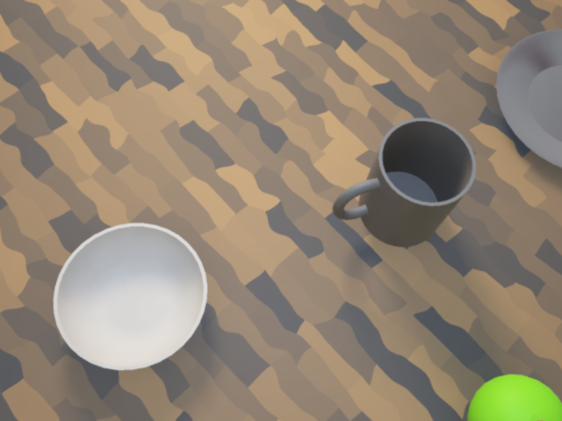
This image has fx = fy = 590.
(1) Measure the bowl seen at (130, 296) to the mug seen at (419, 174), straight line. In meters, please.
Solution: 0.298 meters
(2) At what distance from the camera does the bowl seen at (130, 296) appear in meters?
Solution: 0.527 meters
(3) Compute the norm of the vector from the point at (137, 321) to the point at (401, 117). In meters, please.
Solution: 0.334 meters
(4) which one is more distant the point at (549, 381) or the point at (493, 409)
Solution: The point at (549, 381)
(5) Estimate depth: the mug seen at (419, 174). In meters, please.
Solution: 0.578 meters
